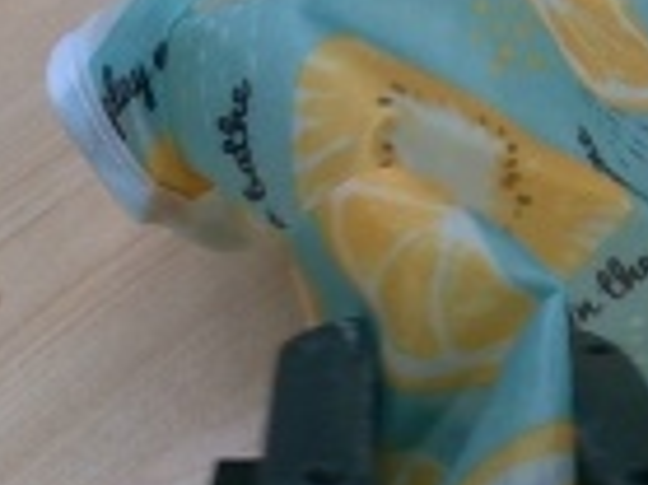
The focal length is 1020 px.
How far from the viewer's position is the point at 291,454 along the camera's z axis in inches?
3.10

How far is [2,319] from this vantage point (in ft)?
0.67

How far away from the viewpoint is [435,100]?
101 mm

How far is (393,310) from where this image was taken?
0.311 ft

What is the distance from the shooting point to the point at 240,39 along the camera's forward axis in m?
0.10

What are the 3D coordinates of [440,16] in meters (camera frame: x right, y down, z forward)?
(0.012, -0.022, 0.104)

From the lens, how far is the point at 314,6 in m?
0.10

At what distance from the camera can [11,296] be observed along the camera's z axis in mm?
207

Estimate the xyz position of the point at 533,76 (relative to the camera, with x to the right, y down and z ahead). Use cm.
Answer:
(2.3, -1.8, 11.3)

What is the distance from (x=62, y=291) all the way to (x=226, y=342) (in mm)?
36

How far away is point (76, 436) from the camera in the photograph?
0.19 metres

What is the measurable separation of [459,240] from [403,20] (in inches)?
0.92

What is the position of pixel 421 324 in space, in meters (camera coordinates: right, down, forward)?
(0.009, 0.008, 0.094)

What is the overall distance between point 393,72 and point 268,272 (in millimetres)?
110

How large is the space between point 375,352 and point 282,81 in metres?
0.03

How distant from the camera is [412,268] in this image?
3.69 inches

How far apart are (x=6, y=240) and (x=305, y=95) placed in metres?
0.13
